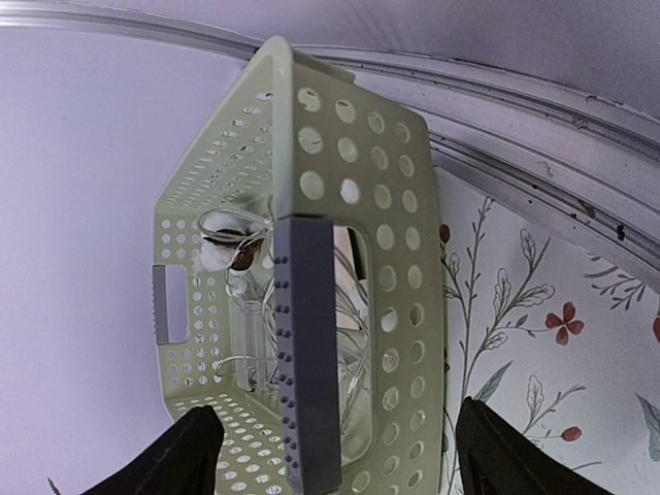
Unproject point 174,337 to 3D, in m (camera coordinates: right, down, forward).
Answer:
(-0.157, 0.092, 0.320)

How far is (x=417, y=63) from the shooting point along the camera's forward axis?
207mm

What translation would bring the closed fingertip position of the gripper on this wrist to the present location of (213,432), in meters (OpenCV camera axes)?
(-0.038, 0.007, 0.003)

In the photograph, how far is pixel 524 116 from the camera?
0.470ft

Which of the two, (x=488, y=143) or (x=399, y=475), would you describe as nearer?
(x=399, y=475)

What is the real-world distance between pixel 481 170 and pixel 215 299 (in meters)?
0.287

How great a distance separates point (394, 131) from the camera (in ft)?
0.419

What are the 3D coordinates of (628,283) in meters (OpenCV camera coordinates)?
(0.097, 0.012, 0.086)

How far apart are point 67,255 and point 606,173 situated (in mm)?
583

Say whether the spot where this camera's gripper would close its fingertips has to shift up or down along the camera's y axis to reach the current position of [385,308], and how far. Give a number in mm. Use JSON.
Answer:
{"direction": "up", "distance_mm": 31}

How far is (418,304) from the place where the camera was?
13.0cm

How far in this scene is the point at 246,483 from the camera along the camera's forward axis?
171 millimetres

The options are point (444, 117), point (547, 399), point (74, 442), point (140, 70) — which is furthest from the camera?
point (74, 442)

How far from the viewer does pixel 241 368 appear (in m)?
0.331

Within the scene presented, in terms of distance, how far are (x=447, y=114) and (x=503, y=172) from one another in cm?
5.7

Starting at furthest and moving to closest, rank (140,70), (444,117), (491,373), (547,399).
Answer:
(140,70) → (444,117) → (491,373) → (547,399)

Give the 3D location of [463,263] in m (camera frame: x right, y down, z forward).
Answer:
(0.056, 0.007, 0.141)

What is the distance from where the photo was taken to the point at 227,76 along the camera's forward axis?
1.375 feet

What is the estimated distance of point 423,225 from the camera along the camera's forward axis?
0.134 metres

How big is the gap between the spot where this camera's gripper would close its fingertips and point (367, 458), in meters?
0.030

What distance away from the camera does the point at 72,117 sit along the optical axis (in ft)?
1.109

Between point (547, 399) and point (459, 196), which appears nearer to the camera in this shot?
point (547, 399)

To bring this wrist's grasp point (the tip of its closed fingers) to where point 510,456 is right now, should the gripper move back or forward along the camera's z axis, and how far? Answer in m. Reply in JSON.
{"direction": "back", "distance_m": 0.030}

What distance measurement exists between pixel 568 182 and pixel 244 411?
0.958 ft

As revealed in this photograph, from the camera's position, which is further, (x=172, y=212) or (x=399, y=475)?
(x=172, y=212)

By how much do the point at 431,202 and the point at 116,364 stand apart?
1.952 ft

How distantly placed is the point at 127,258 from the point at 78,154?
174 mm
